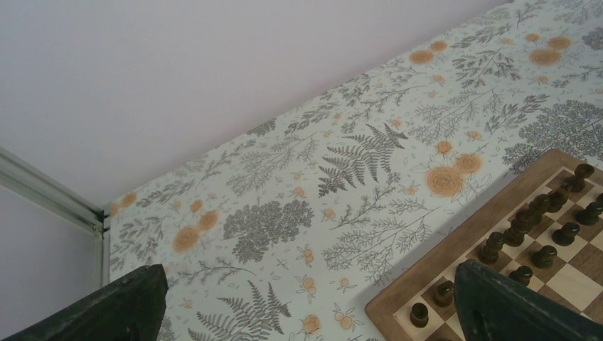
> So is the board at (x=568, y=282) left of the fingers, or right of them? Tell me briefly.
Confirmed: right.
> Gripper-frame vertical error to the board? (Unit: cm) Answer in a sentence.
Jog 13.6 cm down.
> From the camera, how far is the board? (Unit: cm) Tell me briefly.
Estimated at 27.3 cm.
